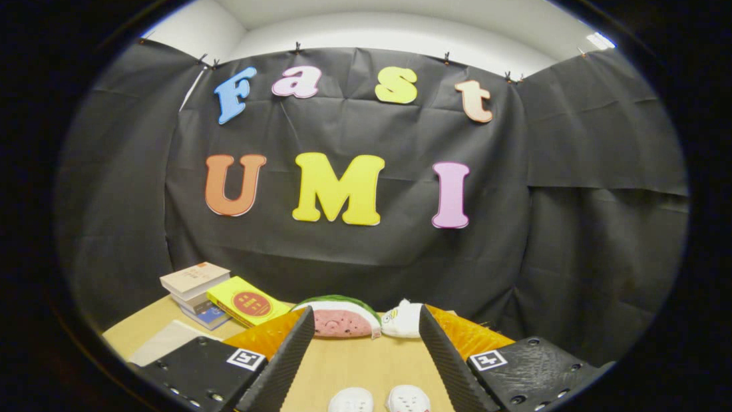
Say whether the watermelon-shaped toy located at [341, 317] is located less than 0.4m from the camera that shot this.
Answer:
No
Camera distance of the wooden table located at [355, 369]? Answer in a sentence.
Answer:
Its depth is about 0.385m.
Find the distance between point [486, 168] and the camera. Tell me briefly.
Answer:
Close to 0.833m.
